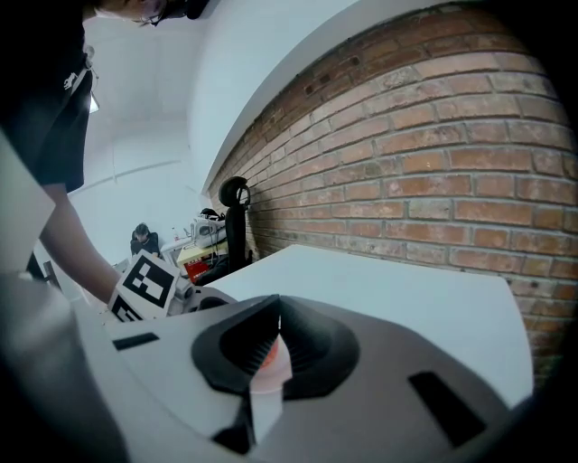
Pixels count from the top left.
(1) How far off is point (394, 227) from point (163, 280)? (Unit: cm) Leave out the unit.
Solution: 49.9
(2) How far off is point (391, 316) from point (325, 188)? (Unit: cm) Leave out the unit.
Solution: 41.8
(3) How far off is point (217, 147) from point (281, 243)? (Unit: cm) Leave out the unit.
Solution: 79.2
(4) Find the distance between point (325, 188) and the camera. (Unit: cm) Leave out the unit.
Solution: 46.5
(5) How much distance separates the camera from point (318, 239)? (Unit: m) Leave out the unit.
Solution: 0.561
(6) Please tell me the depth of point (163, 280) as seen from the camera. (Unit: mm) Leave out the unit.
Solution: 133
